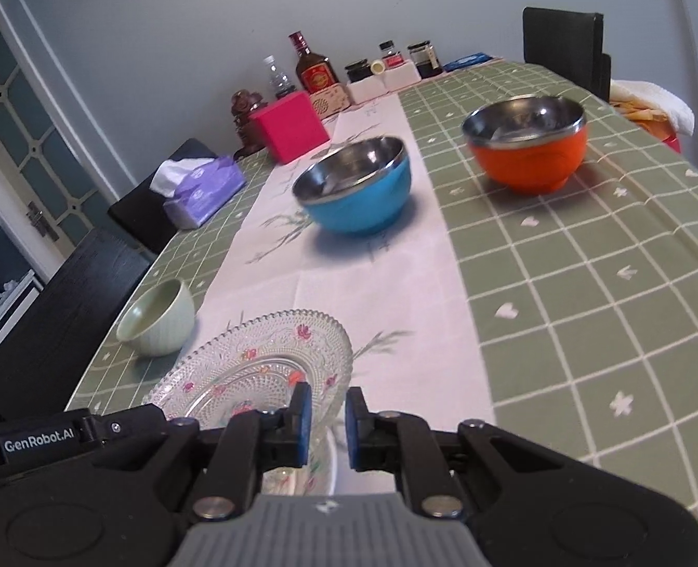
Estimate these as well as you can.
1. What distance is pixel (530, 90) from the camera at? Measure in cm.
Approximately 55.9 cm.
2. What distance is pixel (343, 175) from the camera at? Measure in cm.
Approximately 43.1 cm.
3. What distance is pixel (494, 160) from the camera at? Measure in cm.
Approximately 31.7 cm.
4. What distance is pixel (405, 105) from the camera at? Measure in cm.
Approximately 76.5 cm.
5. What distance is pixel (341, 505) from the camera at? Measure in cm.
Approximately 5.5 cm.
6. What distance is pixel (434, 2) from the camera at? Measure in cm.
Approximately 83.3 cm.
